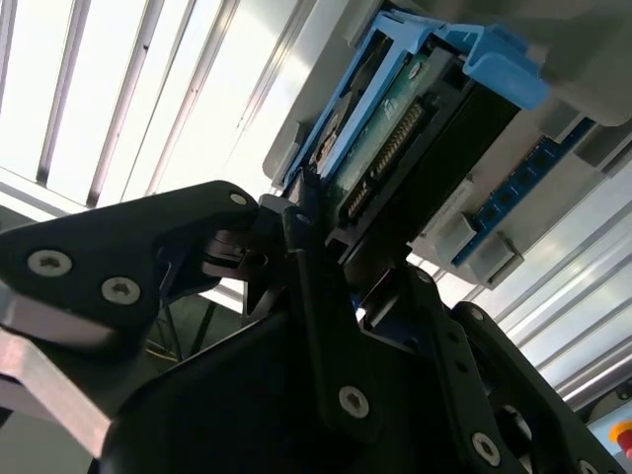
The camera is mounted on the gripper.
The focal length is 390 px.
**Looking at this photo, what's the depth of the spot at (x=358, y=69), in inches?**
~7.6 inches

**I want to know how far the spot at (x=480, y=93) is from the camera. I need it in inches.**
~3.8 inches

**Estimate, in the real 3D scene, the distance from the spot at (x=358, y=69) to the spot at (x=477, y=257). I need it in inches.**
~7.6 inches

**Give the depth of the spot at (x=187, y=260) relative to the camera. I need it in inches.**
~3.9 inches

